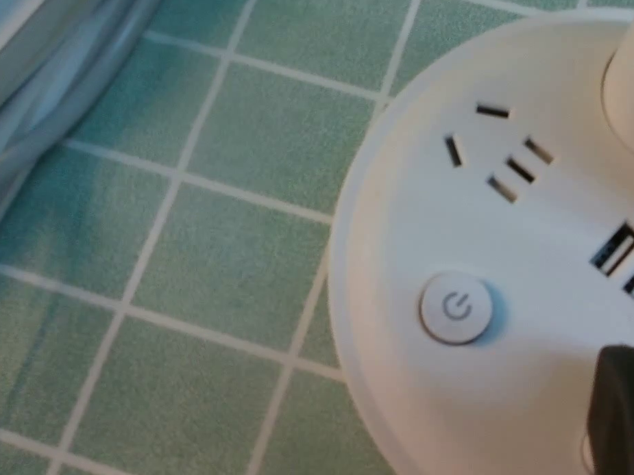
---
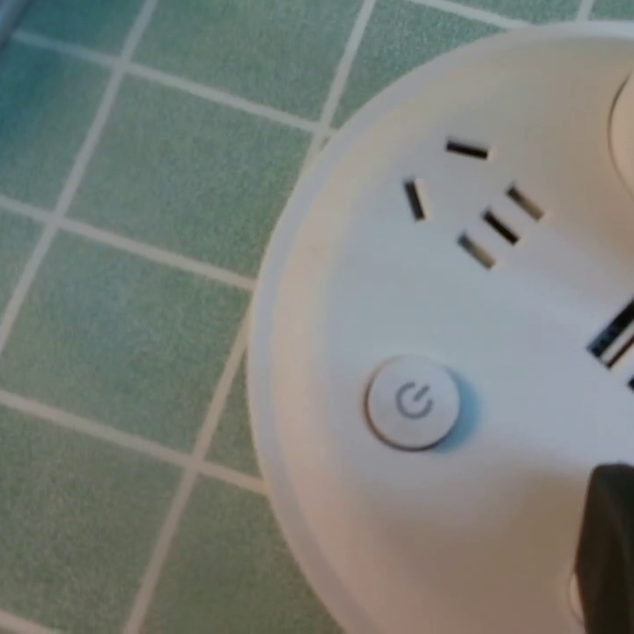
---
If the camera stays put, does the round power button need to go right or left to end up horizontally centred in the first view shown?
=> Left.
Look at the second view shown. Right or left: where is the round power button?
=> Right.
